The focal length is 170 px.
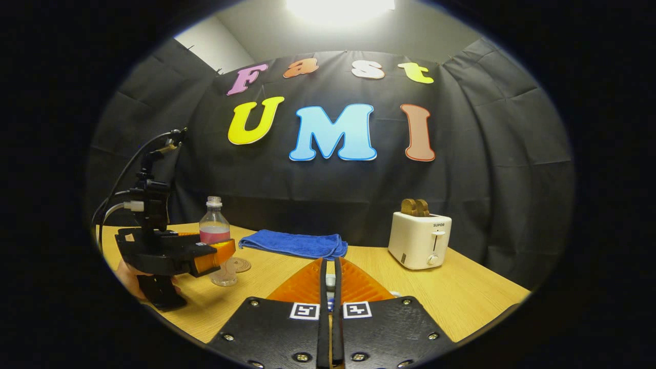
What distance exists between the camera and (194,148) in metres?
0.71

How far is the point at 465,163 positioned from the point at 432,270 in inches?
21.37

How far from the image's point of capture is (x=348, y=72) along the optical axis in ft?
2.31

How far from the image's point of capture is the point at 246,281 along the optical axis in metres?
0.27

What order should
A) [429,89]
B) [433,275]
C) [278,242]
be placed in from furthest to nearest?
[429,89], [278,242], [433,275]

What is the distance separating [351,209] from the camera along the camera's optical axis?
2.000ft

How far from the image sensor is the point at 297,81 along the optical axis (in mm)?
724

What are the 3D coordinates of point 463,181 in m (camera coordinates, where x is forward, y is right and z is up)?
(0.533, 0.584, 0.034)

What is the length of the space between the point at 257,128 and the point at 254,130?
16mm

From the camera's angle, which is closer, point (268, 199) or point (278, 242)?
point (278, 242)

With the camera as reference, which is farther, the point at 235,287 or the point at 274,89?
the point at 274,89

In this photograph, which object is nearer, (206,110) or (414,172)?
(414,172)

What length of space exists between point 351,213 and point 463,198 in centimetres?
50.2

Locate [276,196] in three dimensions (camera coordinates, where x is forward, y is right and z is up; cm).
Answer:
(65.0, -21.4, -3.7)

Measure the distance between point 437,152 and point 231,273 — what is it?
839 mm

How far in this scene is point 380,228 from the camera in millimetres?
593

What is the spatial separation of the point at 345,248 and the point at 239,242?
1.194ft

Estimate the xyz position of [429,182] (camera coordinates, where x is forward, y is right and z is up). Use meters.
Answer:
(0.584, 0.419, 0.028)

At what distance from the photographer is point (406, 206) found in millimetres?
471

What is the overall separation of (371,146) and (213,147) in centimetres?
81.1

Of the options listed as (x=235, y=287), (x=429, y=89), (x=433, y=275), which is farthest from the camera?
(x=429, y=89)

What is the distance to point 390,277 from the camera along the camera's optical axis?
1.088 feet

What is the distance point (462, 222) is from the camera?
0.51m
